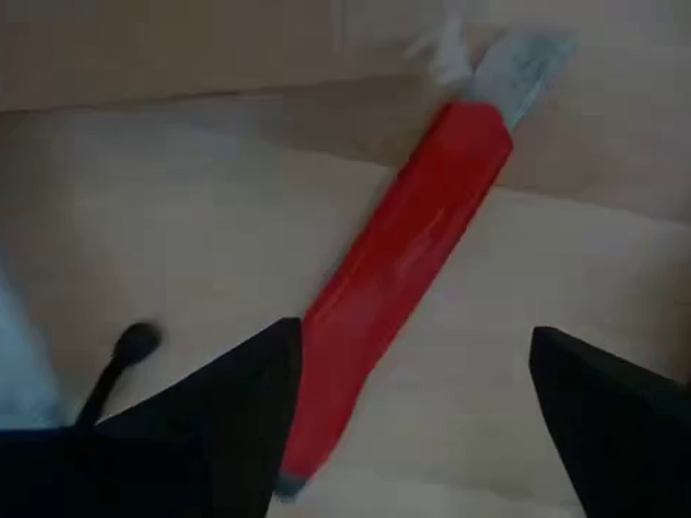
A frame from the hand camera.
What's the depth to the surface at x=497, y=406? Tell me briefly.
The surface at x=497, y=406 is at a depth of 17.5 centimetres.

The surface at x=458, y=117 or the surface at x=154, y=380: which one is nearer the camera? Use a full sentence.
Comparing how far the surface at x=458, y=117 and the surface at x=154, y=380 are from the camera, the nearer is the surface at x=458, y=117.

How much distance lies between the surface at x=458, y=117 and the surface at x=187, y=123, point to point? Use a full sentence.
The distance separating the surface at x=458, y=117 and the surface at x=187, y=123 is roughly 8.4 centimetres.

Please identify which of the surface at x=626, y=406 and the surface at x=403, y=468 is nearest the camera. Use a full sentence.
Comparing the surface at x=626, y=406 with the surface at x=403, y=468, the nearer to the camera is the surface at x=626, y=406.

